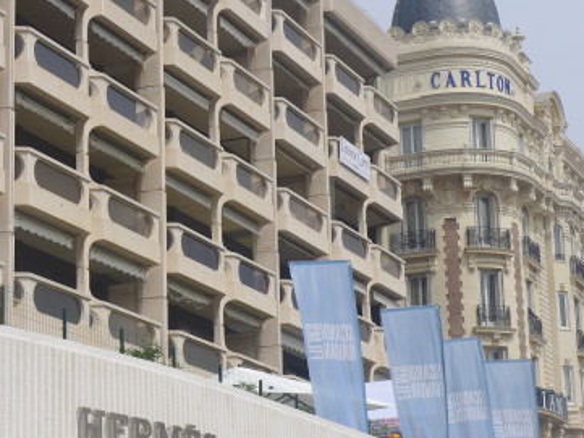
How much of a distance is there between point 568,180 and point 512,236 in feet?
27.9

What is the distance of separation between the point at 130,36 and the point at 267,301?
28.6 feet

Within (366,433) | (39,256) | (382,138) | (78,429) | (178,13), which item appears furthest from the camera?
(382,138)

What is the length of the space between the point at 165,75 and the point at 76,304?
29.7ft

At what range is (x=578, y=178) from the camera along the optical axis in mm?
75015

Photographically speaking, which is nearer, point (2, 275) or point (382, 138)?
point (2, 275)

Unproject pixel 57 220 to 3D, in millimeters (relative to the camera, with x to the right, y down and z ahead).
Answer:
(-4881, 34, 37173)

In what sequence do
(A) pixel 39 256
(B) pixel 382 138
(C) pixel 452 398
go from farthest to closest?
(B) pixel 382 138, (A) pixel 39 256, (C) pixel 452 398

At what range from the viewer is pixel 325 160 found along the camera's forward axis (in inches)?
2081

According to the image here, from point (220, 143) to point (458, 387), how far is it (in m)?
20.1

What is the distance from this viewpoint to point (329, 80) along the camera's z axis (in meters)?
54.3

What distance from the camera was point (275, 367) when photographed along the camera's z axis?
153 feet

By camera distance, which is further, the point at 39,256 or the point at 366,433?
the point at 39,256

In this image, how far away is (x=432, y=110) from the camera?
6663 cm

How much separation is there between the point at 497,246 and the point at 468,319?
298 centimetres

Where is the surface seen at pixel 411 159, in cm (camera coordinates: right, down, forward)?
(445, -222, 6635)

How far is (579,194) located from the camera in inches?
2906

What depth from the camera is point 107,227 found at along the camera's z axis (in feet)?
128

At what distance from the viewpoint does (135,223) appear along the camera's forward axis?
4061 centimetres

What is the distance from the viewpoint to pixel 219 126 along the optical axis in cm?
4690

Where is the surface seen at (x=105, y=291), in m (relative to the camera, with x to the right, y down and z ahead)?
(-4.31, 1.69, 41.33)

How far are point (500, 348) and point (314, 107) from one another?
14.9 meters

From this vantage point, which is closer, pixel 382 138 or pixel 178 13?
pixel 178 13
